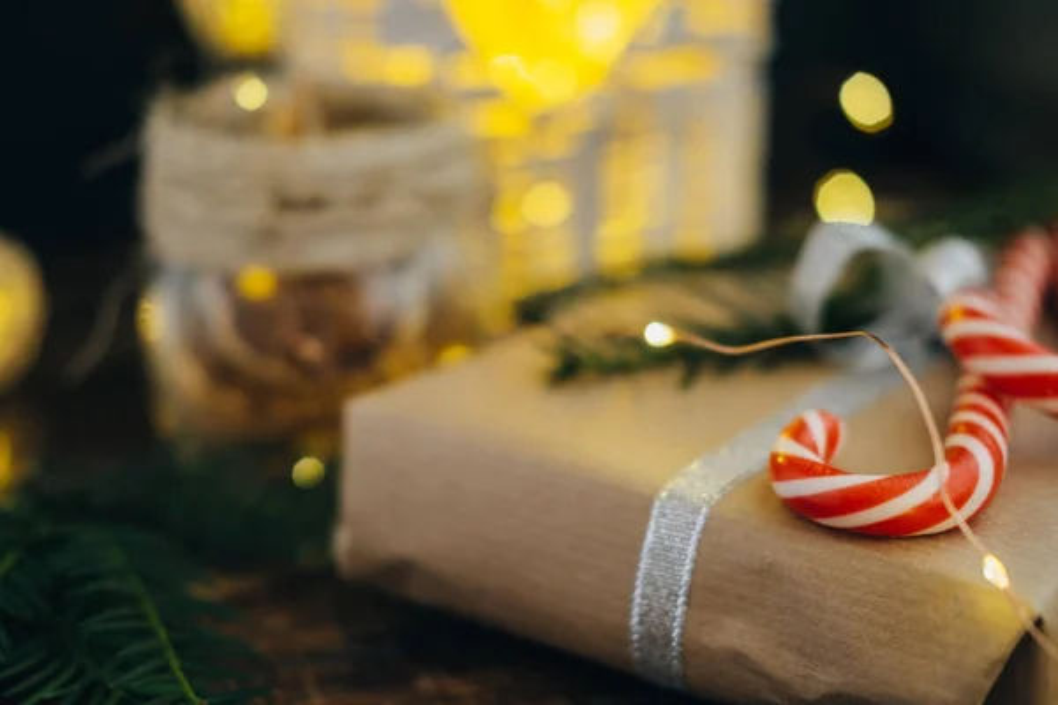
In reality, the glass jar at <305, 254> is eight centimetres wide.
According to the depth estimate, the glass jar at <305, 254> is forty-five centimetres from the camera.
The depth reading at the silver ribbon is thirty-eight centimetres.
